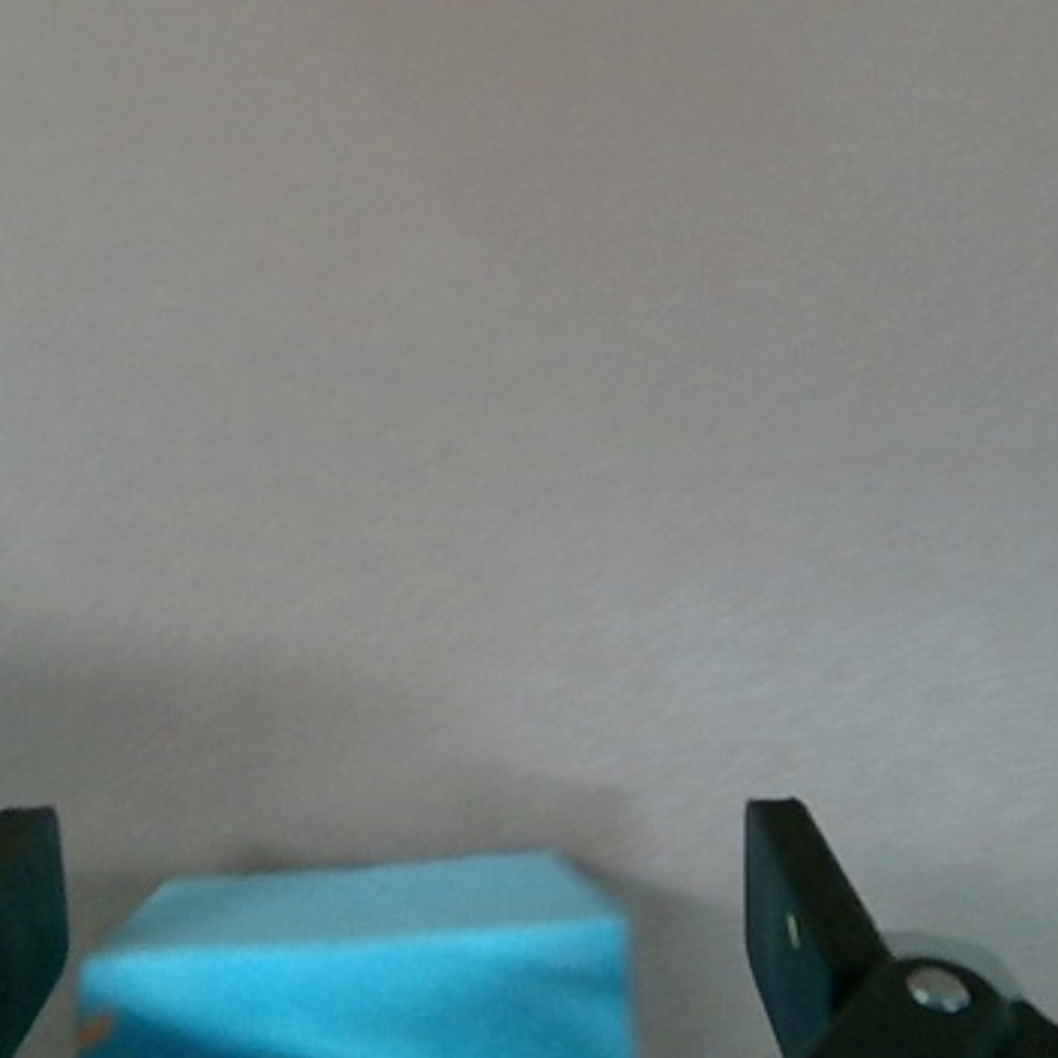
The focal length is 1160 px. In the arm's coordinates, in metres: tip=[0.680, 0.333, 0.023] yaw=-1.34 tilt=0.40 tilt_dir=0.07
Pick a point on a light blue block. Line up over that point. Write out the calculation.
Light blue block: at (427, 984)
Going straight down, the gripper lands at: (406, 809)
Offset right in the image ≈ 0.001 m
Offset up in the image ≈ -0.016 m
Image right, in the arm's axes = (cos(yaw), sin(yaw)) = (cos(-1.34), sin(-1.34)) = (0.229, -0.973)
Image up, in the arm's axes = (-sin(yaw), cos(yaw)) = (0.973, 0.229)
Move = offset right × image right + offset up × image up = 0.001 × (0.229, -0.973) + (-0.016) × (0.973, 0.229) = (-0.015, -0.005) m
Target = tip + move = (0.680, 0.333) + (-0.015, -0.005) = (0.665, 0.328) m
Distance to move = √((-0.015)² + (-0.005)²) = 0.016 m
Lined up before moving (within 0.02 m)? 0.016 < 0.02, so yes
